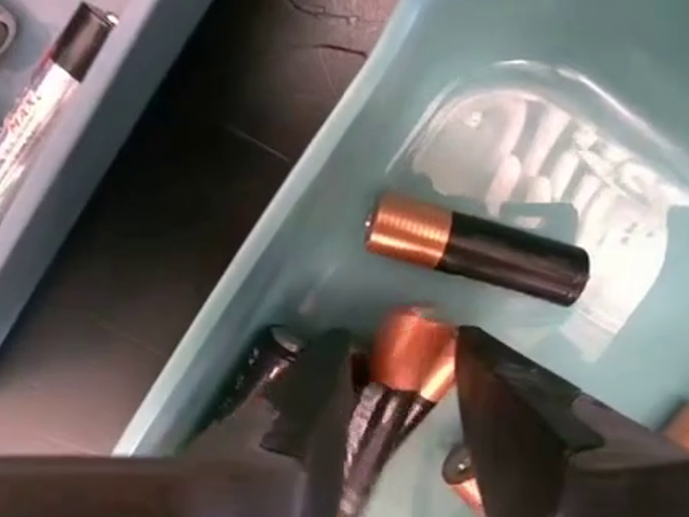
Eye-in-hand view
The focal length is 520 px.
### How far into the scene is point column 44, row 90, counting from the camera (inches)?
approx. 3.7 inches

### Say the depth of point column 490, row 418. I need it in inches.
approx. 3.4 inches

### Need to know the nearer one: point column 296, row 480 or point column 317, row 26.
point column 296, row 480

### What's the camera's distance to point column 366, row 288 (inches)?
approx. 4.6 inches

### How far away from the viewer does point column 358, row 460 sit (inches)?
approx. 4.4 inches

